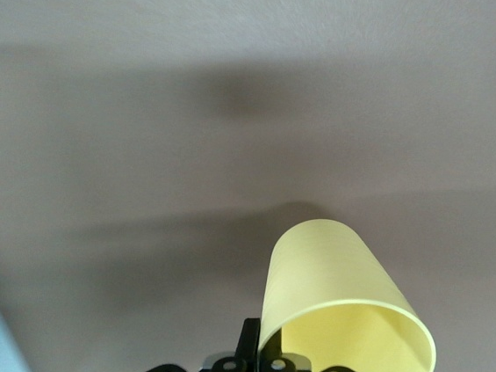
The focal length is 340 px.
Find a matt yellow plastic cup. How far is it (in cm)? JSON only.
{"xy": [344, 322], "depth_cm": 22.0}
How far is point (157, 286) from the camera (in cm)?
25.6
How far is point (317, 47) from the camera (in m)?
0.184
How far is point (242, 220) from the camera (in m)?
0.234
